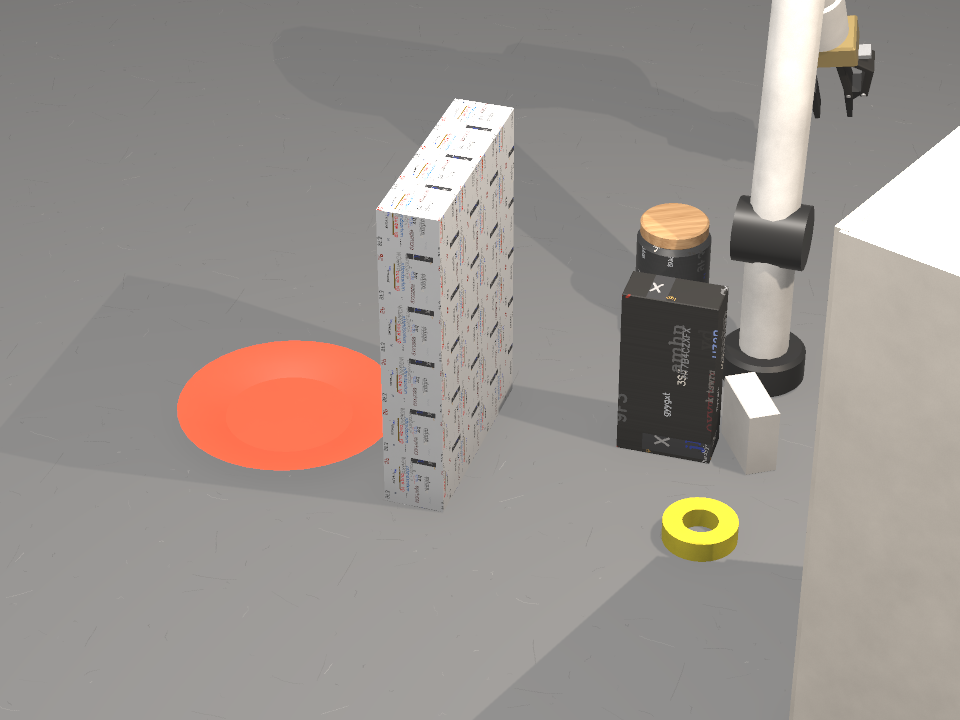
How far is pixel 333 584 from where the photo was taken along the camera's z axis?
6.964 ft

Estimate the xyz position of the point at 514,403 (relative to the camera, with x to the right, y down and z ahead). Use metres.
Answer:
(0.033, 0.041, 2.340)

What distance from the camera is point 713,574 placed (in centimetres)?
213.2

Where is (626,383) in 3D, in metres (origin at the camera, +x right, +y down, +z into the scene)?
(0.132, 0.021, 2.239)

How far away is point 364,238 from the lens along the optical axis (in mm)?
2583

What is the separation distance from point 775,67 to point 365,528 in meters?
0.548

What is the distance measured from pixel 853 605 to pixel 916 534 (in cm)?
9.9

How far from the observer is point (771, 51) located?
7.233 ft

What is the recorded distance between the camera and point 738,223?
2264 millimetres

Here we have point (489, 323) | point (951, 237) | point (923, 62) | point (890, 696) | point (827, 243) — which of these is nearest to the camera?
point (951, 237)

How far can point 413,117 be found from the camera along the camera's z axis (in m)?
2.795

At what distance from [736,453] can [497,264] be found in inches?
11.04

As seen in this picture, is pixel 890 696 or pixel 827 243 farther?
pixel 827 243

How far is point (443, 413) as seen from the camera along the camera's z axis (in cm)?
214.6

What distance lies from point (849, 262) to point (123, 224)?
1.113 m

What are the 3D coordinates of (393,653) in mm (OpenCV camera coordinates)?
(-72, 243, 2050)

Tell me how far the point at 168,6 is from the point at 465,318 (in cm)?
102.1

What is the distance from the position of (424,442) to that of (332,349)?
255 mm

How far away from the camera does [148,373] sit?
2.382 metres

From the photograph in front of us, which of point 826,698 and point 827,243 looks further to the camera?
point 827,243

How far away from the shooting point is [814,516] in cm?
182.2

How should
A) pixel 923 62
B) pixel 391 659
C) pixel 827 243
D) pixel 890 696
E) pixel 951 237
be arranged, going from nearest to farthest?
pixel 951 237, pixel 890 696, pixel 391 659, pixel 827 243, pixel 923 62
